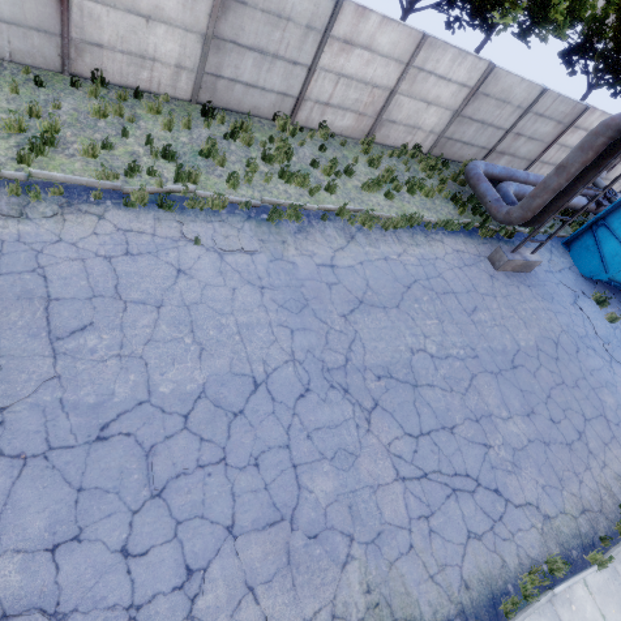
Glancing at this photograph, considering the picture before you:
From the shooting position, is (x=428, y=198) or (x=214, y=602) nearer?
(x=214, y=602)

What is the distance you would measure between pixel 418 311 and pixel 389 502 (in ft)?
14.9

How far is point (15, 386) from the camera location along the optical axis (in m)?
5.91

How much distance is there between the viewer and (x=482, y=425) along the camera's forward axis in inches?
344

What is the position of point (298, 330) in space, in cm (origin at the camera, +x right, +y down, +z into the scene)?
(-21, 37, 828)

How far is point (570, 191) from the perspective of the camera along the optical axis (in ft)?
37.2

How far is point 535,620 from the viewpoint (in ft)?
22.5

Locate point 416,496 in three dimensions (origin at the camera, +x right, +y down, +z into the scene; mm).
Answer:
(1845, 3146, 7275)

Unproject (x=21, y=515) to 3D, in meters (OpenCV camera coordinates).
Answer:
(-3.31, 2.34, 5.25)

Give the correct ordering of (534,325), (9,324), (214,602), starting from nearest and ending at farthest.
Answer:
(214,602), (9,324), (534,325)

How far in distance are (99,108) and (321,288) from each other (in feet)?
20.7

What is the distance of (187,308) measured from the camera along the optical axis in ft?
25.0

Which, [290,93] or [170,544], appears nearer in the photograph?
[170,544]

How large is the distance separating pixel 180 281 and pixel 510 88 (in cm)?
1302

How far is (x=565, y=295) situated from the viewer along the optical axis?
528 inches

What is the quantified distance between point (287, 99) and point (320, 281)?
6156 millimetres

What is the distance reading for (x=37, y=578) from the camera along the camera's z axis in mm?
5014

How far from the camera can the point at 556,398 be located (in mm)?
10190

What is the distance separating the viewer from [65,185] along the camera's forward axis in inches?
318

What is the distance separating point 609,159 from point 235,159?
9984 mm

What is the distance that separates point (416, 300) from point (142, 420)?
6.64 m

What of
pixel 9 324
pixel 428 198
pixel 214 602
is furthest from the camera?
pixel 428 198

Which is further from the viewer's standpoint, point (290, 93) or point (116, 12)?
point (290, 93)
